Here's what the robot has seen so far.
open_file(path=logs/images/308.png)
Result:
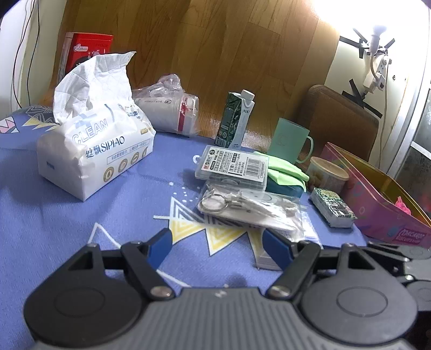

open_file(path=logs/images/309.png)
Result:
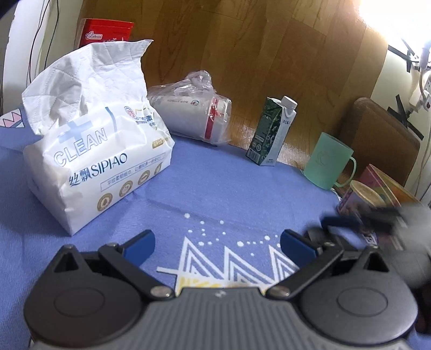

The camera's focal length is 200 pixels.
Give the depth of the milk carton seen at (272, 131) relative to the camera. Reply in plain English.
32.7 centimeters.

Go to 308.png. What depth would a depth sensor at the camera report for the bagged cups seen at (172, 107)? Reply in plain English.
It's about 36.1 centimeters away.

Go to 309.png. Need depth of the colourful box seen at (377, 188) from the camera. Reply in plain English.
Close to 31.4 centimeters.

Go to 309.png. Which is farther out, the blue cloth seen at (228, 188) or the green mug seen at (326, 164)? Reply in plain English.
The green mug is more distant.

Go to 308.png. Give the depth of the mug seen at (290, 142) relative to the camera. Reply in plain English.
It's about 42.7 centimeters away.

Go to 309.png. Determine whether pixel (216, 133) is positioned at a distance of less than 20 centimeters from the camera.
No.

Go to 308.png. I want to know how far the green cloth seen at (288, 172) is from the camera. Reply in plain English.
That's 27.9 centimeters.

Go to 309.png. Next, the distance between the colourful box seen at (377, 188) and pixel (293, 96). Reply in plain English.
roughly 26.4 centimeters

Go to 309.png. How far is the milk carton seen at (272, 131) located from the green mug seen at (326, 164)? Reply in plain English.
I'd say 12.8 centimeters.

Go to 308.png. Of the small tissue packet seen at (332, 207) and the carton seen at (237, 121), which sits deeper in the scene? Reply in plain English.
The carton, I'd say.

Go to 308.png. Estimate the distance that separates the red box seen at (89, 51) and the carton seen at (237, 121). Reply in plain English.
They're about 32.8 centimeters apart.

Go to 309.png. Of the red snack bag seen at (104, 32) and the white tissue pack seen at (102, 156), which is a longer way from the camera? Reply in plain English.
It's the red snack bag.

